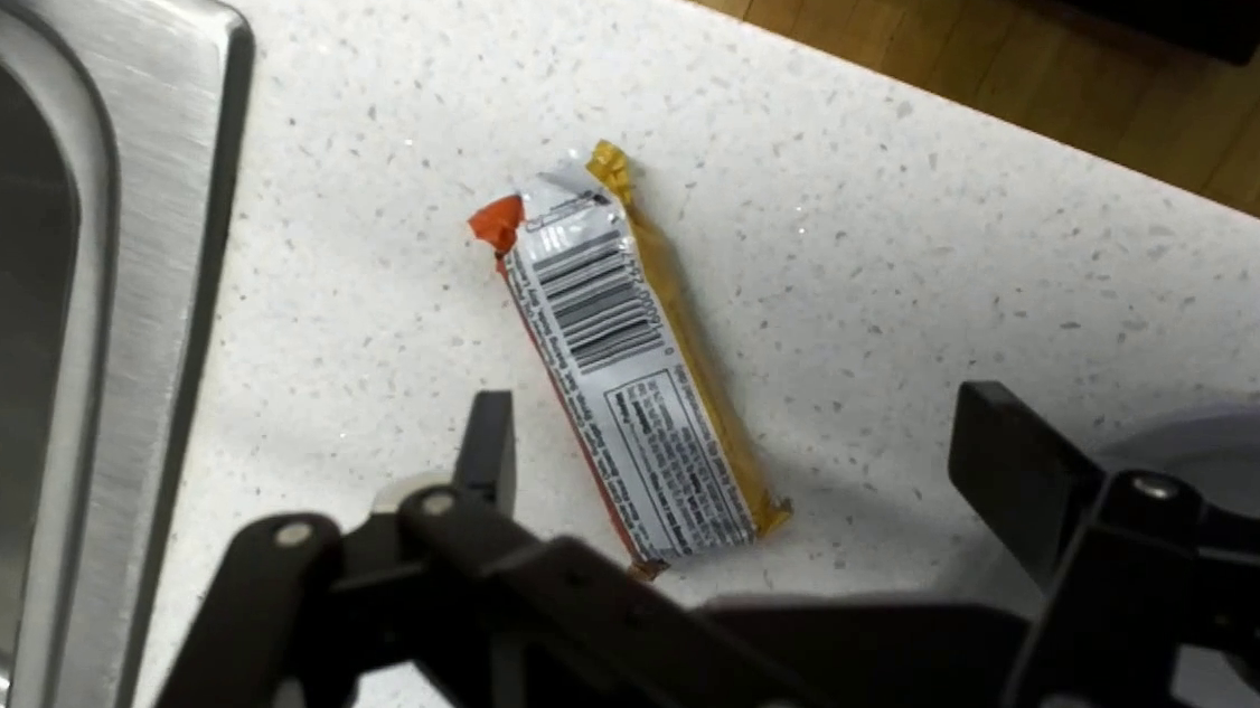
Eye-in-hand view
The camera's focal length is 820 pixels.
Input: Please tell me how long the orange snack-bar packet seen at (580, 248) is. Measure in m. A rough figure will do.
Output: Approx. 0.11m.
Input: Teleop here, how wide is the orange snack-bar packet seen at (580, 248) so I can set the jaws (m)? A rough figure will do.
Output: Approx. 0.04m.
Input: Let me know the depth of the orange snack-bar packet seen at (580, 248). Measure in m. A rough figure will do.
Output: Approx. 0.20m.
